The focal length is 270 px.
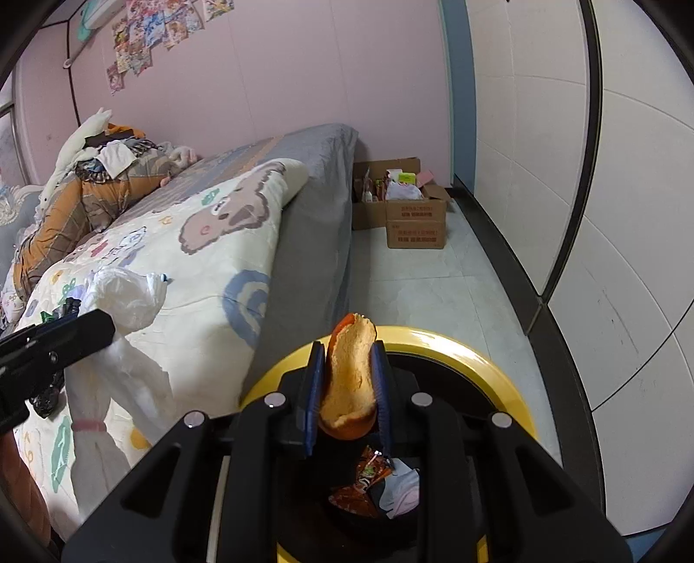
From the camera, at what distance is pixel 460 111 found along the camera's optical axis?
1.116 m

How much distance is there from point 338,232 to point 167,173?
4.237ft

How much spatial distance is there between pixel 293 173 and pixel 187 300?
0.348m

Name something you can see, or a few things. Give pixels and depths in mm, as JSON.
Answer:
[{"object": "orange peel", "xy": [349, 381], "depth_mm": 109}]

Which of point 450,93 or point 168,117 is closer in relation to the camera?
point 450,93

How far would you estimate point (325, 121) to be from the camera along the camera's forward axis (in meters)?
1.375

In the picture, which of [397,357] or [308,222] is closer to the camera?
[397,357]

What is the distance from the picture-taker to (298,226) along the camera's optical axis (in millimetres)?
498

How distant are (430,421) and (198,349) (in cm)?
22.2

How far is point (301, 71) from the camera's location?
3.794 feet

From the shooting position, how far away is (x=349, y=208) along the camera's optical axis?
38.02 inches

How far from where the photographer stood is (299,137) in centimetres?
119.6

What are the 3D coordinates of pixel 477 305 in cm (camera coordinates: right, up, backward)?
(50.6, -9.4, -95.6)

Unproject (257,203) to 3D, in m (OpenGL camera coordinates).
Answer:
(-0.128, 0.109, -0.348)

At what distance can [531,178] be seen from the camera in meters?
0.648

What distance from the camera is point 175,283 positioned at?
0.997 feet

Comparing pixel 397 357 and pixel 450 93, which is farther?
pixel 450 93

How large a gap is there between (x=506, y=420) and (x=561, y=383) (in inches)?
30.15
